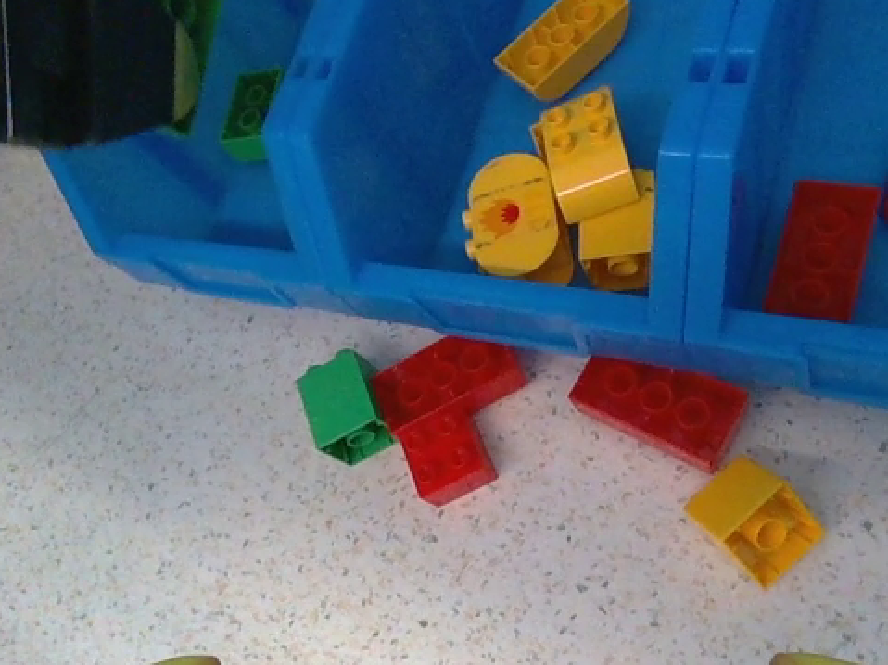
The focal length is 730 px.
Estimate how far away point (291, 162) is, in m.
0.28
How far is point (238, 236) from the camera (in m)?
0.42
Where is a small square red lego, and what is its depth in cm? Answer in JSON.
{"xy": [449, 462], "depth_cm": 31.0}
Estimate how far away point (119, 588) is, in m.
0.37
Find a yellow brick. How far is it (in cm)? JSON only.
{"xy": [577, 32], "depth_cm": 35.4}
